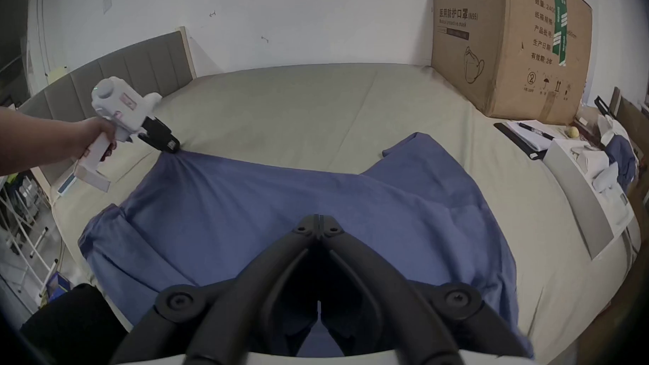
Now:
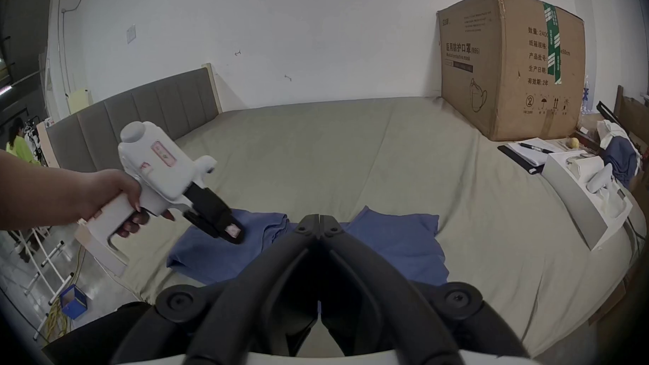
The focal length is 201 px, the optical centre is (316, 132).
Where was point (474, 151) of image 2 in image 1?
[468, 125]
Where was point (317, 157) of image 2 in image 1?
[283, 122]
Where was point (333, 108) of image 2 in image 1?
[310, 71]
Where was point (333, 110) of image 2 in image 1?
[311, 73]
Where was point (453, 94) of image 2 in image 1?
[444, 64]
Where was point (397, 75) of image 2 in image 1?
[384, 40]
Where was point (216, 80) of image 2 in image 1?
[190, 44]
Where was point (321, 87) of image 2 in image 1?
[300, 49]
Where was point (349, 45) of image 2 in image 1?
[332, 4]
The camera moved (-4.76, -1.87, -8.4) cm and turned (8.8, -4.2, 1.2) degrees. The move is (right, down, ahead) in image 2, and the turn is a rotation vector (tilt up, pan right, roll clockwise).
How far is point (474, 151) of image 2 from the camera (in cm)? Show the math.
Match in image 1: (468, 125)
Lens distortion: too large to triangulate
Estimated depth: about 46.9 cm
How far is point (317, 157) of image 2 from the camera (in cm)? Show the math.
Match in image 1: (283, 122)
Lens distortion: small
With the camera's turn undone = (283, 122) rotated by (-8.8, 4.2, -1.2) degrees = (298, 153)
Disparity in x = 298 - 317 = -19 px
Pixels from centre = 298 - 316 = -18 px
Depth = (focal length * move right - pixels from centre * move ahead) / disparity = (201 * (-4.76) - (-18) * (-8.4)) / (-19) = (-956.76 - 151.2) / (-19) = -1107.96 / (-19) = 58.3 cm
